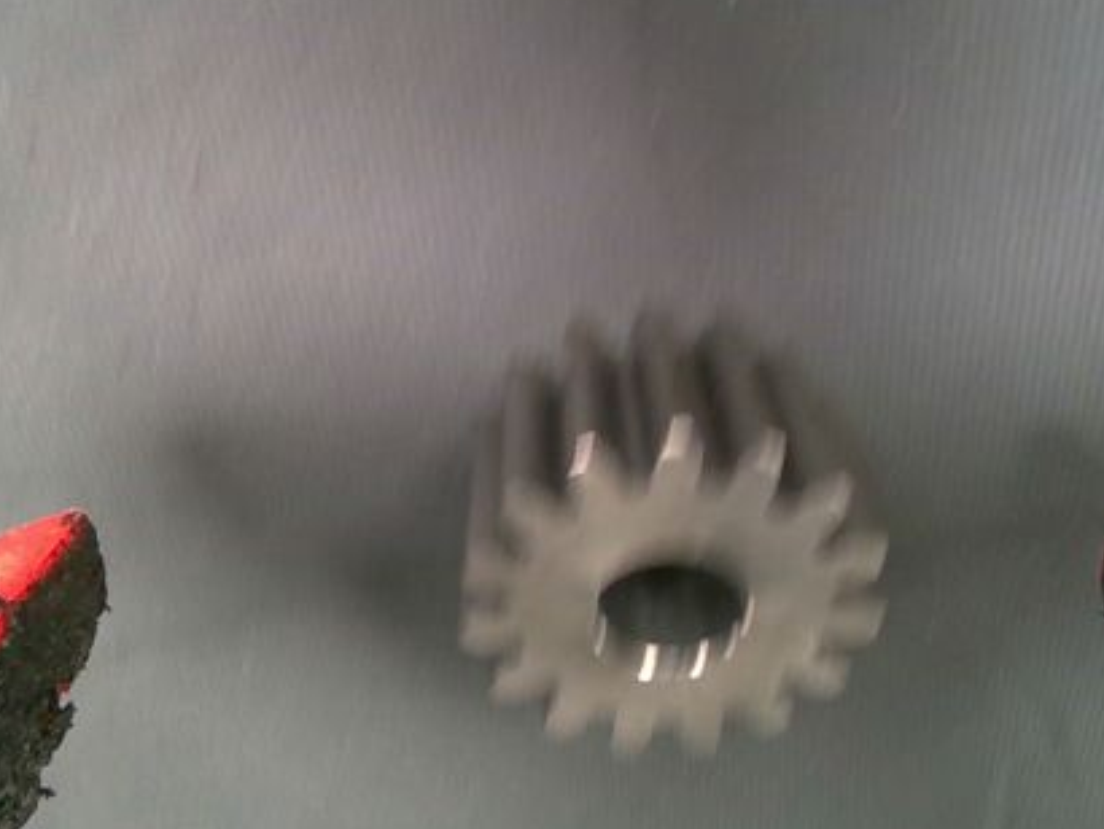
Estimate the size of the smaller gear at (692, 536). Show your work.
True size: about 4.1 cm
Edge pixels: (469, 527), (886, 545)
Apparent size = sqrt((886 - 469)^2 + (545 - 527)^2) = 417 px
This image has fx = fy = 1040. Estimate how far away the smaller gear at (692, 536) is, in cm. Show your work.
Distance from the camera = focal length * true size / apparent size = 1040 * 4.1 / 417 = 10.2 cm
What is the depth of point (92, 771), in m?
0.15
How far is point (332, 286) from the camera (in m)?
0.11
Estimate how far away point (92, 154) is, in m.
0.11
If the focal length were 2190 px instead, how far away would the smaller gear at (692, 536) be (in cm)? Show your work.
Distance from the camera = focal length * true size / apparent size = 2190 * 4.1 / 417 = 21.5 cm
